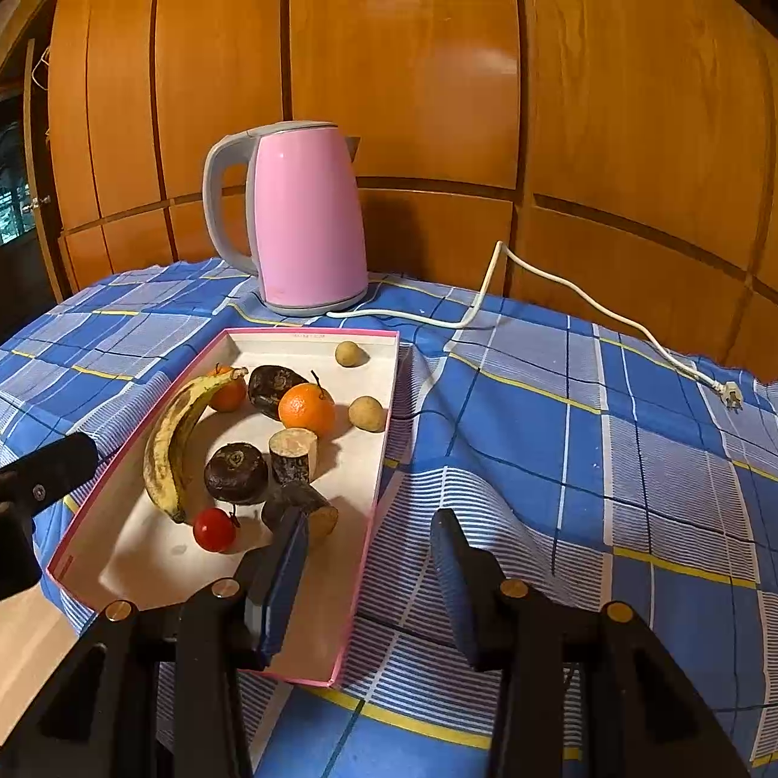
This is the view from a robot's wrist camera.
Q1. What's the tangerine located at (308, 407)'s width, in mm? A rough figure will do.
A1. 39 mm

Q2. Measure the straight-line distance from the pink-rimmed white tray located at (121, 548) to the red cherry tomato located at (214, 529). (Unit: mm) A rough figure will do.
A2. 83 mm

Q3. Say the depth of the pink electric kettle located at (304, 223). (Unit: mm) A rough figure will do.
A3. 375 mm

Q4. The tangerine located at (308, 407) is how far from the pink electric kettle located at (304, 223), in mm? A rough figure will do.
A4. 249 mm

